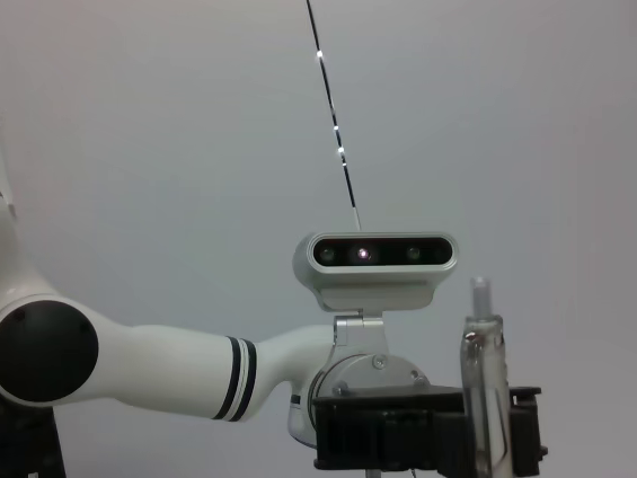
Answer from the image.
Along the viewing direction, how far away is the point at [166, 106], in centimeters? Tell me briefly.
Somewhere near 81.3cm.
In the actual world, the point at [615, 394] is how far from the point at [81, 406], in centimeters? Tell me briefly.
Somewhere around 61.7cm.
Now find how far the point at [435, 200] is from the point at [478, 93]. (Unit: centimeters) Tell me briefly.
They're about 13.6cm apart.
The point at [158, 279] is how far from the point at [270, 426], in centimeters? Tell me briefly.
That's roughly 21.7cm.
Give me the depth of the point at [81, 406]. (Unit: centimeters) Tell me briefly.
Roughly 80.7cm from the viewpoint.
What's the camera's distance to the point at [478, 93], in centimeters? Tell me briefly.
80.7cm, roughly.
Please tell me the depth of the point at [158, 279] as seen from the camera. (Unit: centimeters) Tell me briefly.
Looks like 80.5cm.
